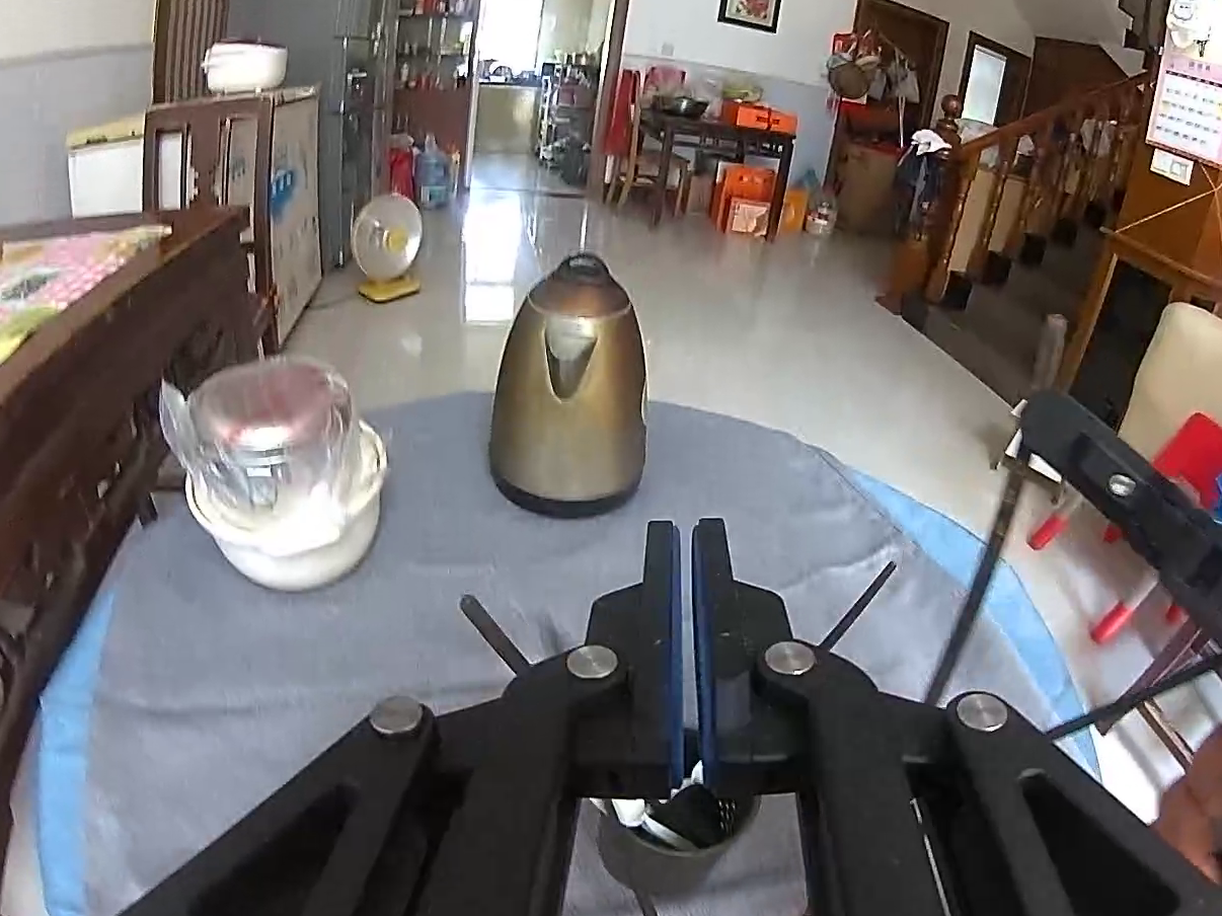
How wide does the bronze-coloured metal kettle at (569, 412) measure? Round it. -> around 5 in
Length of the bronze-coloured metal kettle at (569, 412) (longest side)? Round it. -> around 9 in
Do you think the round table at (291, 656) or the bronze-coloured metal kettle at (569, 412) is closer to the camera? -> the round table
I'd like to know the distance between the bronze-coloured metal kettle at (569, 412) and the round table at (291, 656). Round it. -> around 12 in
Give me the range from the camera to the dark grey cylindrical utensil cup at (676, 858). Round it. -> around 10 in
